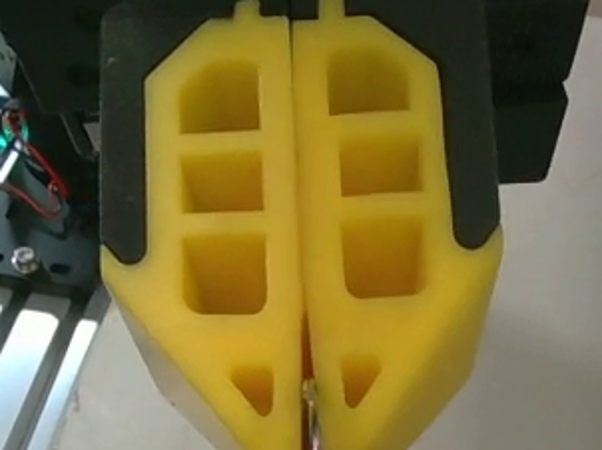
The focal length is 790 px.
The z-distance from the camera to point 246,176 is 10 cm.
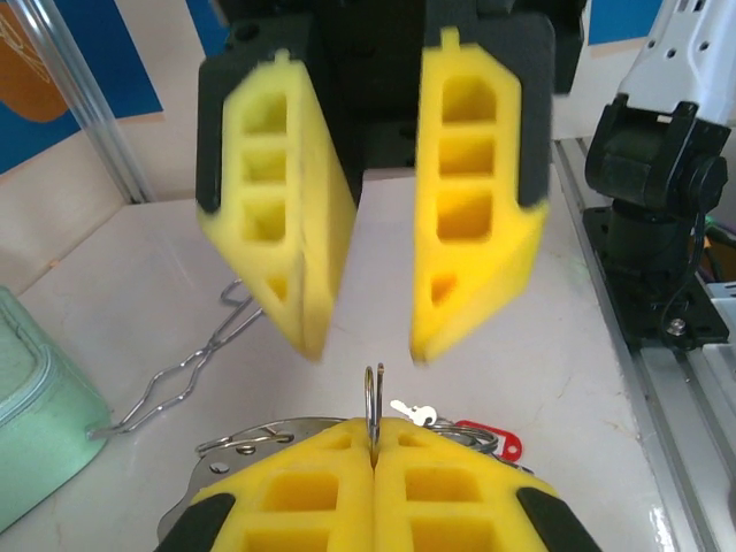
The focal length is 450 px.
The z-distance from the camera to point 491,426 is 32 cm.
